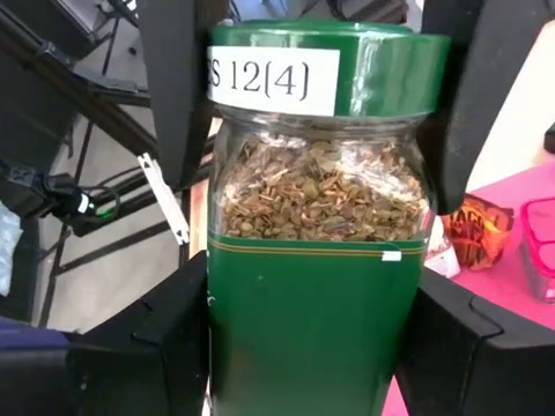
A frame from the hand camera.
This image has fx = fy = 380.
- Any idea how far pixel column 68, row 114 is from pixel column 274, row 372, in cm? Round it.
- I get 343 centimetres.
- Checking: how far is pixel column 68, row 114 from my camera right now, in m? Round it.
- Estimated at 2.96 metres.
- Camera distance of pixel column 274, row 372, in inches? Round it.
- It's about 3 inches away.
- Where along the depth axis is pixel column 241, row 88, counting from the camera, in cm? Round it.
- Maybe 6 centimetres.
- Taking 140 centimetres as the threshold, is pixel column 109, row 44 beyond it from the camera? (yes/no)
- yes
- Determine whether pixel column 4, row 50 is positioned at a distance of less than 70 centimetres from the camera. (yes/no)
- yes
